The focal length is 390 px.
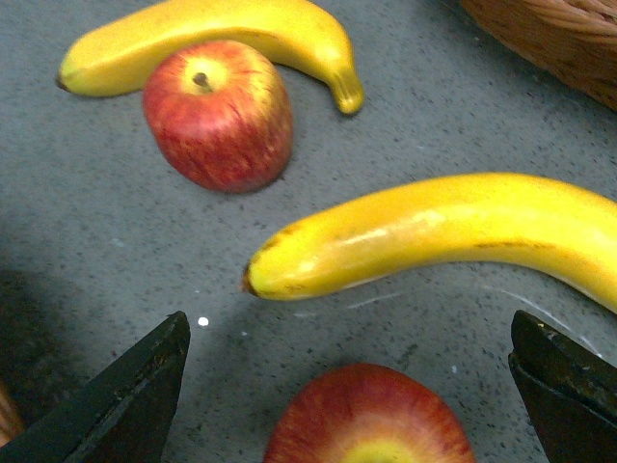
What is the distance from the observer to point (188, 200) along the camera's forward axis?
8.62 inches

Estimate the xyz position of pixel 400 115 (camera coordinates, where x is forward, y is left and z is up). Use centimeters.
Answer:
(23.2, -5.6, 7.4)

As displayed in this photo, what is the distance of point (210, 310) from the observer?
0.626 ft

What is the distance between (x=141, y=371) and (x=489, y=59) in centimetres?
26.7

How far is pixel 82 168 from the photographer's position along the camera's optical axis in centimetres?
23.4

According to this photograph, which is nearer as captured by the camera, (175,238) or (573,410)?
(573,410)

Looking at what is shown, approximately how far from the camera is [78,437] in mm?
60

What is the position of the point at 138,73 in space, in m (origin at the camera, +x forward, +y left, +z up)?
(0.244, 0.108, 0.104)

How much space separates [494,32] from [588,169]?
0.108 metres

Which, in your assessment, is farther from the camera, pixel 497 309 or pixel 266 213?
pixel 266 213

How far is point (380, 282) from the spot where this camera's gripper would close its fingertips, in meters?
0.093

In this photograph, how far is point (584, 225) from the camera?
15.8cm

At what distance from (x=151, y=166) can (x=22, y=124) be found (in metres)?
0.104

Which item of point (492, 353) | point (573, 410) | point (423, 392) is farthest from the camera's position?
point (492, 353)

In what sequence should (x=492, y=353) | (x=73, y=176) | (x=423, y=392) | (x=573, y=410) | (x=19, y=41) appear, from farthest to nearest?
(x=19, y=41)
(x=73, y=176)
(x=492, y=353)
(x=423, y=392)
(x=573, y=410)

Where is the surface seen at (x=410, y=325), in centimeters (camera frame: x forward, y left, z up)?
(18.1, -4.8, -4.2)

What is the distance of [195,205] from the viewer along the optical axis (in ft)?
0.712

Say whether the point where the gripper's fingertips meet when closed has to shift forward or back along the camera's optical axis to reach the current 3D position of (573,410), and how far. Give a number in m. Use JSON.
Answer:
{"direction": "back", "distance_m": 0.024}

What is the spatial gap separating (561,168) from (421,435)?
0.174m

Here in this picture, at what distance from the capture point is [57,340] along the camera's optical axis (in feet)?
0.617

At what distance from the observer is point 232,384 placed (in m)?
0.176

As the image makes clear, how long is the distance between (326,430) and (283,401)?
0.218 feet

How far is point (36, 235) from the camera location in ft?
0.707

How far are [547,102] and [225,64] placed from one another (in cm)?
18.9

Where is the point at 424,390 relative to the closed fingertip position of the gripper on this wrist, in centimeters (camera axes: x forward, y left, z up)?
(1.6, -2.7, -2.6)

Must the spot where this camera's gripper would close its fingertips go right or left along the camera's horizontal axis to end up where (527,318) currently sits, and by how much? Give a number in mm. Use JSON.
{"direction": "right", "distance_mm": 45}

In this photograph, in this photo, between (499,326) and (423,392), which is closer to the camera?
(423,392)
